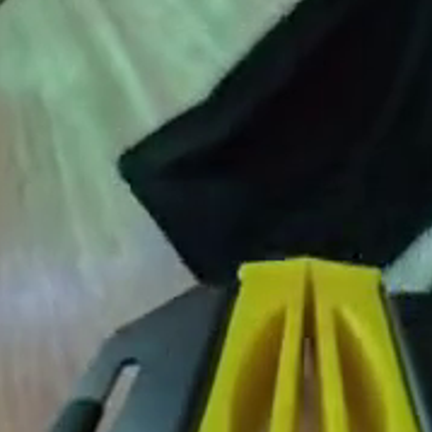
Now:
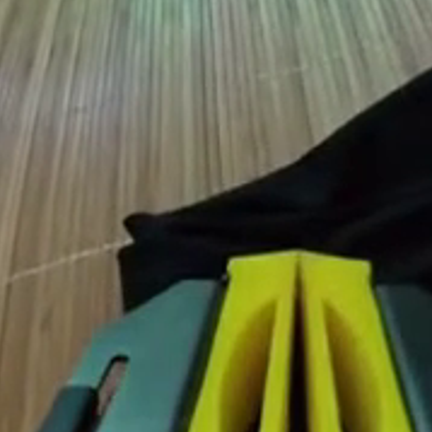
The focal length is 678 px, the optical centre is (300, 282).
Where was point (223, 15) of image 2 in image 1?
[152, 94]
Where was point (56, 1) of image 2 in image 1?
[55, 128]
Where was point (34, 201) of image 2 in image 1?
[88, 210]
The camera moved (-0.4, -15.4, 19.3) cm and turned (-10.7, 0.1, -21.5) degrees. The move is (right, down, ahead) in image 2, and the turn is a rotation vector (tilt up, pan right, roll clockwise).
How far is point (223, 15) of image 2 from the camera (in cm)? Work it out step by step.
Same point in image 1: (152, 94)
Lens distortion: too large to triangulate
Depth ≈ 27.6 cm
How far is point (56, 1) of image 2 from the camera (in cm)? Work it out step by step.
Same point in image 1: (55, 128)
Lens distortion: too large to triangulate
Depth ≈ 32.4 cm
